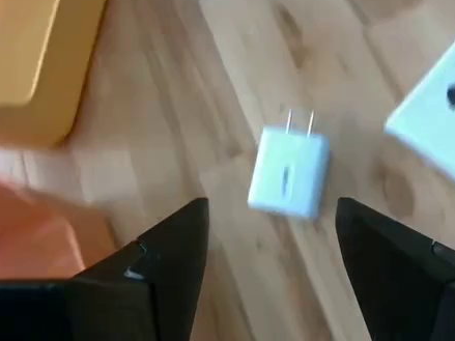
The axial distance from the jaws to the small white wall charger is 3.3 inches.
